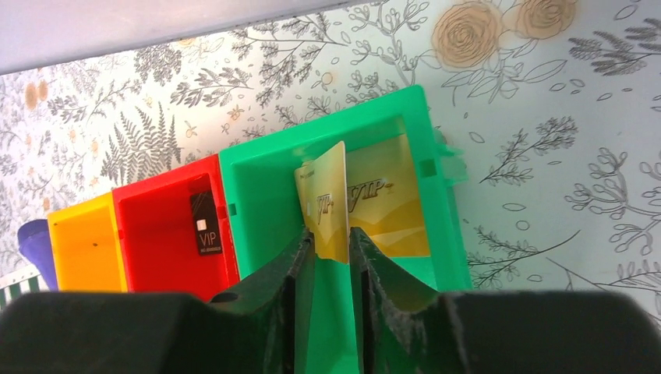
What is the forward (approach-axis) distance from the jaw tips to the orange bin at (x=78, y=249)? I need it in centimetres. approximately 8.0 cm
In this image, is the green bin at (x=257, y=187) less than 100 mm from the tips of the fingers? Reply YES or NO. YES
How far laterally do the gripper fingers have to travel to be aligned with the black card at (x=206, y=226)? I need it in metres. left 0.107 m
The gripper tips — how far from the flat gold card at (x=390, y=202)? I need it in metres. approximately 0.061 m
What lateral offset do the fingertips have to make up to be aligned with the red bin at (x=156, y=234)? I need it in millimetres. left 140 mm
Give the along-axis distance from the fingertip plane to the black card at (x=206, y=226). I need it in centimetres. approximately 7.8 cm
